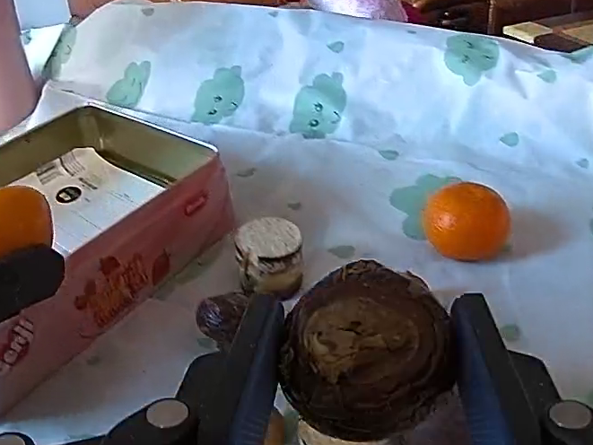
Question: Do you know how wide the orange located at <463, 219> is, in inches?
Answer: 1.8

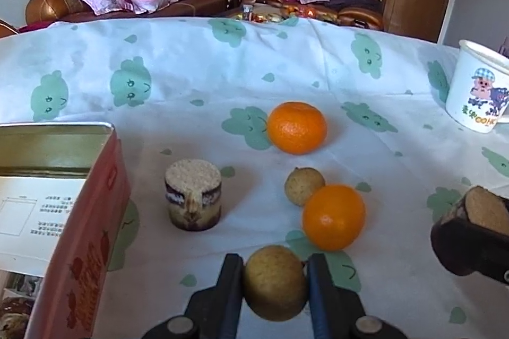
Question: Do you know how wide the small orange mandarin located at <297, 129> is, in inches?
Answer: 1.8

